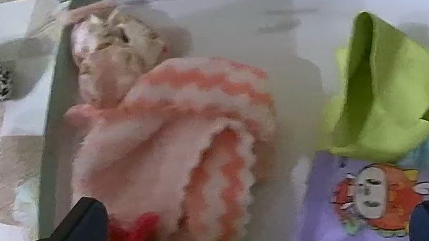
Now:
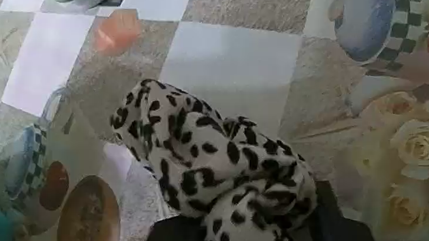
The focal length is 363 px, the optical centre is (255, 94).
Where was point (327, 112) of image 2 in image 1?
[43, 22]
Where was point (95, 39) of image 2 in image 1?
out of view
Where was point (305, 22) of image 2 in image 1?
out of view
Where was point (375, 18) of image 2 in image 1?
out of view
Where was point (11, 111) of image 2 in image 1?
out of view
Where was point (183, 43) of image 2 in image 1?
out of view
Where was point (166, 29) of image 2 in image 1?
out of view
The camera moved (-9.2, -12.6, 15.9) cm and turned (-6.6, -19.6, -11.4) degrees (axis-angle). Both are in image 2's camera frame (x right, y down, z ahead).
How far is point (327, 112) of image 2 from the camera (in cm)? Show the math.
Same point in image 1: (43, 22)
Lens distortion: too large to triangulate
Depth by eye ≈ 14.0 cm
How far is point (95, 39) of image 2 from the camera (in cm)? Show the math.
Same point in image 1: out of view, so can't triangulate
Depth by eye ≈ 18.8 cm
